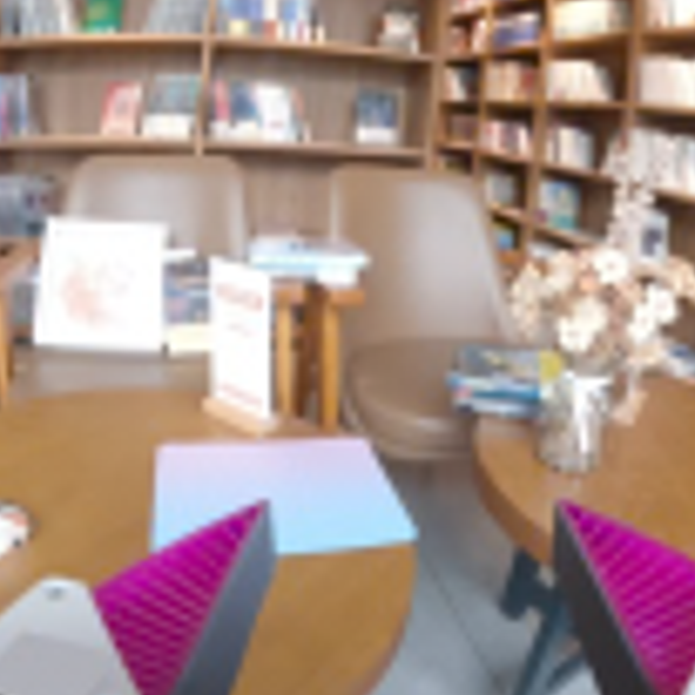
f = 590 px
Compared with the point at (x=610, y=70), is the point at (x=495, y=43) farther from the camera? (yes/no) yes
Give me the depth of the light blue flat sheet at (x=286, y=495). 62.5 cm
